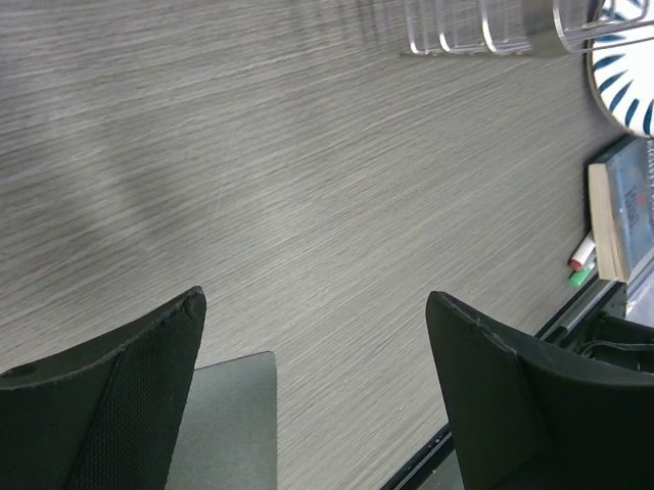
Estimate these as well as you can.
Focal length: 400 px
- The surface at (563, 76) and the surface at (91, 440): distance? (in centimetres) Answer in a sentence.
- The vector from the surface at (563, 76) to the surface at (91, 440) has a length of 46.7 centimetres.
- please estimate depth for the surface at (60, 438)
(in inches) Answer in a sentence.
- The surface at (60, 438) has a depth from the camera of 2.6 inches.
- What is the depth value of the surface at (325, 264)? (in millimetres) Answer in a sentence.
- The surface at (325, 264) appears at a camera distance of 256 millimetres.
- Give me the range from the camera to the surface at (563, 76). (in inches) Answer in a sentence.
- In this image, the depth of the surface at (563, 76) is roughly 15.4 inches.
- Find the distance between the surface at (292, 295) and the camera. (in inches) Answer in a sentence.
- Looking through the camera, the surface at (292, 295) is about 9.7 inches away.
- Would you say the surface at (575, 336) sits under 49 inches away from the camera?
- yes
